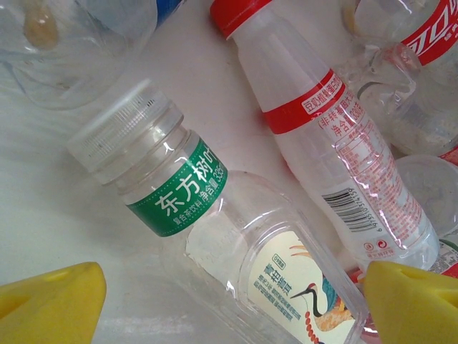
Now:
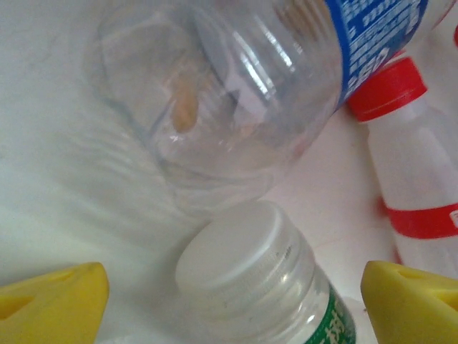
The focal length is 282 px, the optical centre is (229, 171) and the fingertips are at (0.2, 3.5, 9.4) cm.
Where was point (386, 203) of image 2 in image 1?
[262, 108]
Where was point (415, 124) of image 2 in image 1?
[266, 31]
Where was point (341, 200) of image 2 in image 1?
[224, 112]
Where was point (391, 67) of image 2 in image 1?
out of view
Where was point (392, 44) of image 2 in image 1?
out of view
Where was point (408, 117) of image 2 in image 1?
[260, 26]
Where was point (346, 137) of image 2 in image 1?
[221, 56]
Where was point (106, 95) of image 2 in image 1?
out of view
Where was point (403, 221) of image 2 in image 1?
[274, 119]
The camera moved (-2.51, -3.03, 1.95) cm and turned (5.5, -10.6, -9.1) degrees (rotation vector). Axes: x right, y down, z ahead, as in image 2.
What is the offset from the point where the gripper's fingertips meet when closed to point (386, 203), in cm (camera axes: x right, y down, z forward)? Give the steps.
In image 1: (262, 108)
Lens distortion: small
Corrected for the turn = (262, 108) rotated by (-5.5, 10.6, 9.1) degrees = (323, 144)
Shift in x = 323 - 386 = -63 px
Pixels from centre = 323 - 229 = 94 px
Depth = (focal length * move right - pixels from centre * move ahead) / shift = (282 * (-2.51) - 94 * 1.95) / (-63) = (-707.82 - 183.3) / (-63) = -891.12 / (-63) = 14.1 cm
Right of the camera = (x - centre x) * depth / focal length = (386 - 229) * 14.1 / 282 = 7.8 cm
Down from the camera = (y - centre y) * depth / focal length = (203 - 171) * 14.1 / 282 = 1.6 cm
From the fingertips = (right, down, depth) - fingertips = (7.8, 1.6, 14.1) - (0.2, 3.5, 9.4) = (7.6, -1.9, 4.7) cm
Would closing now pinch that exact spot? no
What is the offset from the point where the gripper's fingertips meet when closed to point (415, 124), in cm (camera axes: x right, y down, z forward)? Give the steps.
In image 1: (266, 31)
Lens distortion: small
Corrected for the turn = (266, 31) rotated by (-5.5, 10.6, 9.1) degrees = (338, 69)
Shift in x = 338 - 415 = -77 px
Pixels from centre = 338 - 229 = 109 px
Depth = (focal length * move right - pixels from centre * move ahead) / shift = (282 * (-2.51) - 109 * 1.95) / (-77) = (-707.82 - 212.55) / (-77) = -920.37 / (-77) = 12.0 cm
Right of the camera = (x - centre x) * depth / focal length = (415 - 229) * 12.0 / 282 = 7.9 cm
Down from the camera = (y - centre y) * depth / focal length = (124 - 171) * 12.0 / 282 = -2.0 cm
From the fingertips = (right, down, depth) - fingertips = (7.9, -2.0, 12.0) - (0.2, 3.5, 9.4) = (7.7, -5.5, 2.6) cm
Would closing now pinch that exact spot? no
